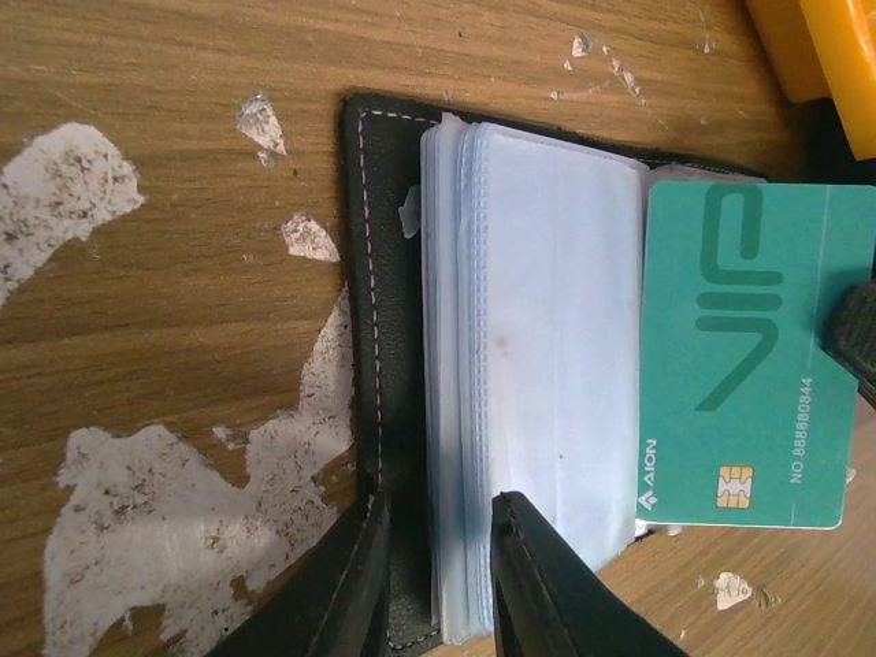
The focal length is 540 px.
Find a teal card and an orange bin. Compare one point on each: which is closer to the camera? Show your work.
Teal card: pixel (749, 407), depth ~ 12.6 cm
Orange bin: pixel (816, 40), depth ~ 14.7 cm
Comparison: 12.6 < 14.7
Closer to the camera: teal card
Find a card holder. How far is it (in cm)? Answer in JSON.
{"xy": [381, 126], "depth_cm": 9.4}
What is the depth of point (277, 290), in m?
0.087
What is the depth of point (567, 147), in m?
0.107
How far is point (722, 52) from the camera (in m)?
0.164
